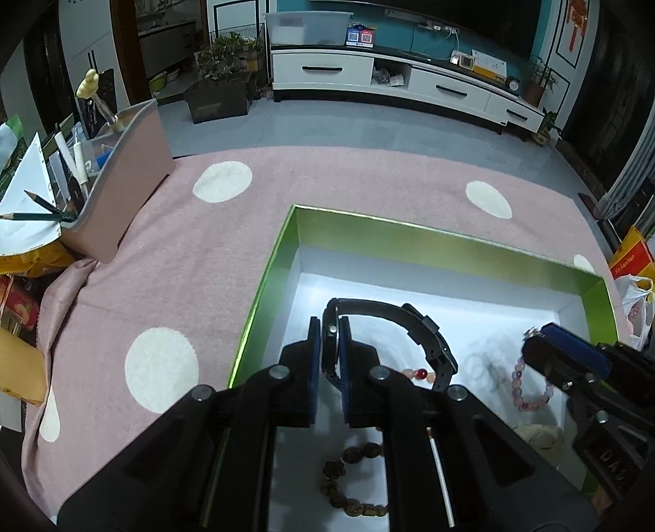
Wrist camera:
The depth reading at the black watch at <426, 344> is 123 millimetres.
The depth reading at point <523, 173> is 1176 millimetres.
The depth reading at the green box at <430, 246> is 142 millimetres.
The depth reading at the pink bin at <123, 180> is 190 millimetres.
